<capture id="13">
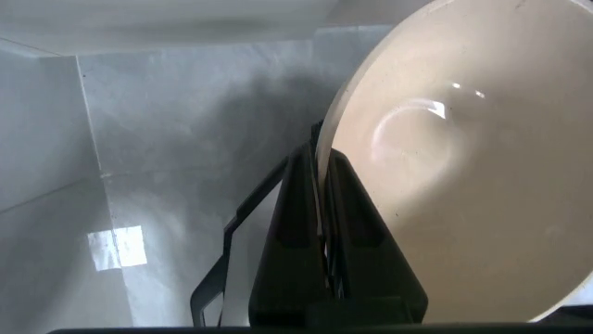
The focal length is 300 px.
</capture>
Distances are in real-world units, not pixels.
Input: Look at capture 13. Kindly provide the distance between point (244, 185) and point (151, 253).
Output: Approx. 26 cm
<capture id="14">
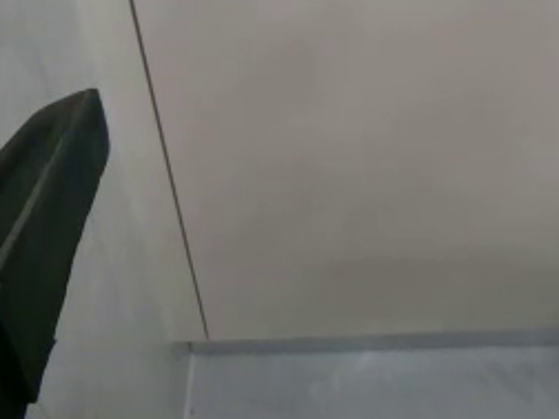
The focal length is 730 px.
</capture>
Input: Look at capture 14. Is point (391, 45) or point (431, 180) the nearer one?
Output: Point (391, 45)
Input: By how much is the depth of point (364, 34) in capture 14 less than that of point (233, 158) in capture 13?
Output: 18 cm
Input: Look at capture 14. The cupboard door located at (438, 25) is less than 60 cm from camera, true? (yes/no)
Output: Yes
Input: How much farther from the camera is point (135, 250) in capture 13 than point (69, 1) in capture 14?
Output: 24 cm
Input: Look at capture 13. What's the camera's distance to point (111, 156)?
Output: Approx. 58 cm
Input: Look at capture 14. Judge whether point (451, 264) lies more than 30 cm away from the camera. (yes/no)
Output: Yes
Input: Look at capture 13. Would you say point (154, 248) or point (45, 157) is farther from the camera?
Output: Point (154, 248)
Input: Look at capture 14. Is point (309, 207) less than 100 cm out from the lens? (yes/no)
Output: Yes
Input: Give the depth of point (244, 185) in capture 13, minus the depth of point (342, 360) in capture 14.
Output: -13 cm
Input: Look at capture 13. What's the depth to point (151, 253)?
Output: Approx. 66 cm
